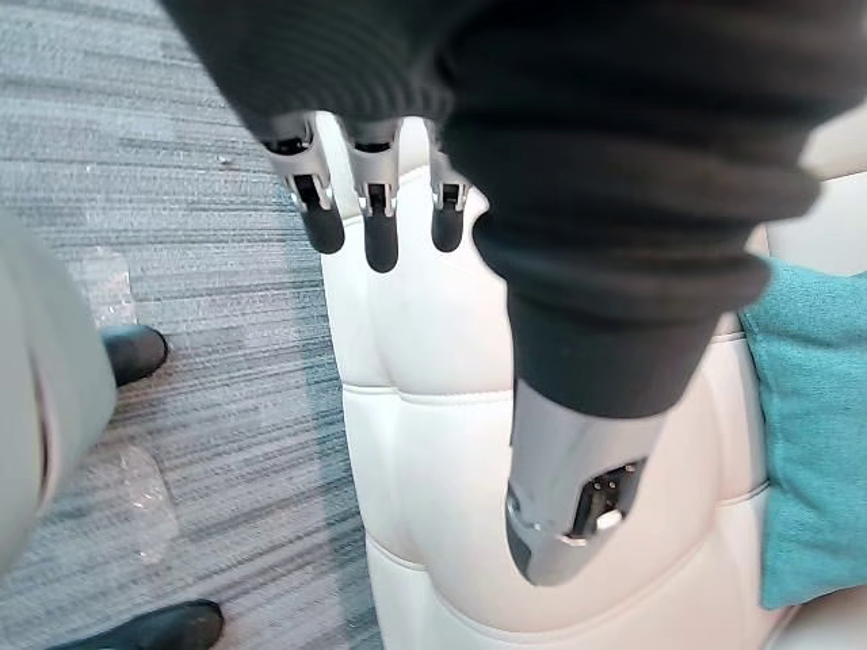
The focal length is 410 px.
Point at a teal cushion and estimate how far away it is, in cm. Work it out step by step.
Pixel: (805, 328)
Opposite edges: (804, 268), (804, 601)
Size in pixels = 601 - 268 = 333 px
Physical size: about 36.9 cm
Distance = focal length * physical size / size in pixels = 410 * 36.9 / 333 = 45.4 cm
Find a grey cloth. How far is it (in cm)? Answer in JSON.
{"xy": [214, 493], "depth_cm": 54.5}
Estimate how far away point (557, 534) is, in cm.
8.1
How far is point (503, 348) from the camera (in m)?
0.330
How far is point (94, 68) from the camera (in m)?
0.489
